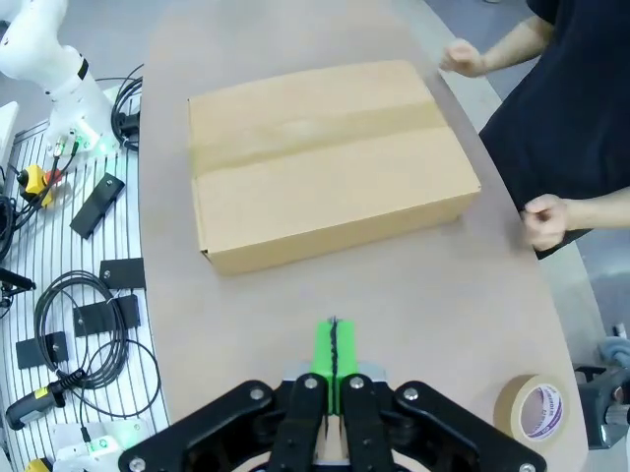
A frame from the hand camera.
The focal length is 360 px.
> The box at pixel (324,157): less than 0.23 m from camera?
nope
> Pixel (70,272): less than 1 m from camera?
yep
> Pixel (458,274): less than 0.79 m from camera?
yep
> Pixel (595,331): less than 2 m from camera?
yep
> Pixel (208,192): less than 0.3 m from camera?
nope
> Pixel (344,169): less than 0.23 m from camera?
nope
